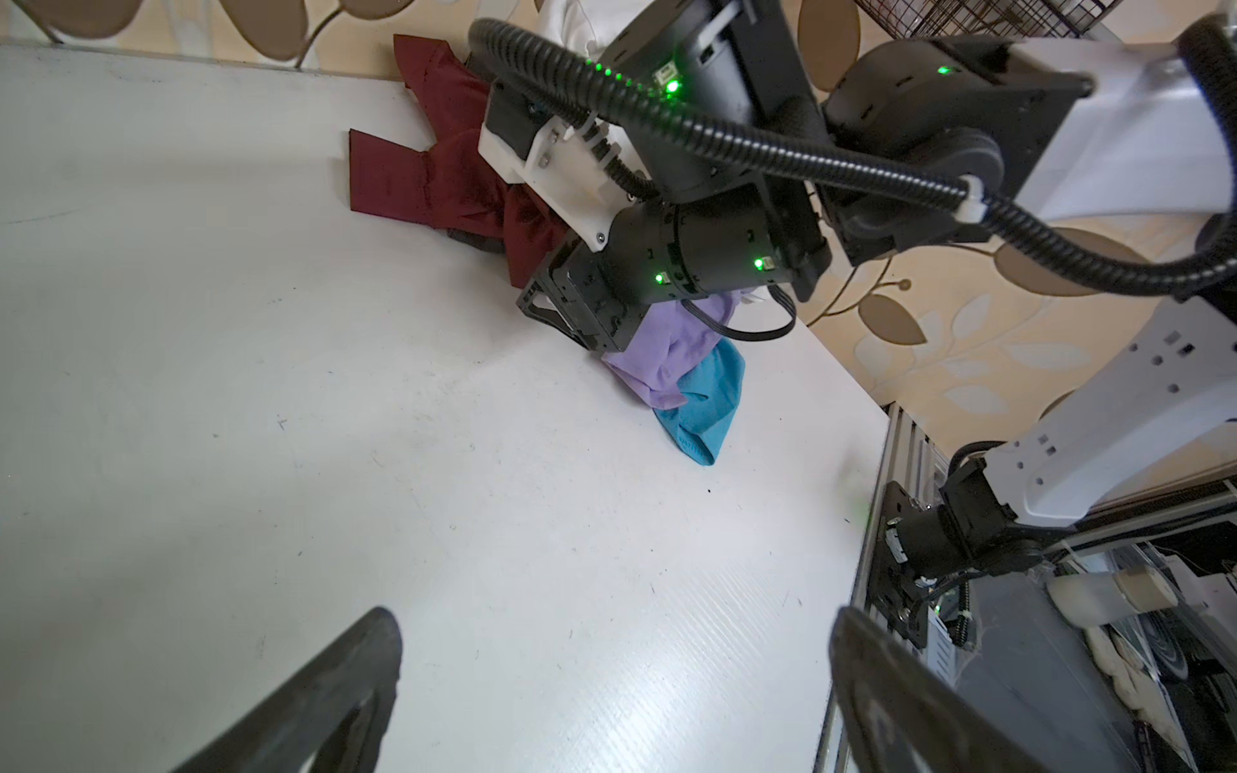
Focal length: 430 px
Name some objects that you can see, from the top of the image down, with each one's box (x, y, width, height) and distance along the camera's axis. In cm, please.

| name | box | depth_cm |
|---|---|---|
| dark red cloth | [349, 35, 219, 252] | 39.7 |
| purple cloth | [602, 291, 140, 119] | 40.4 |
| blue cloth | [655, 339, 90, 127] | 45.9 |

